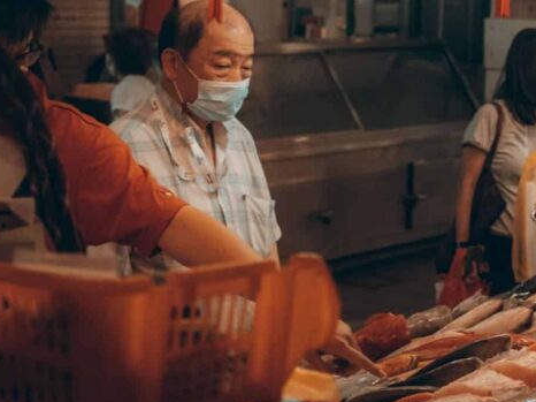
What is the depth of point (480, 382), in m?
3.23
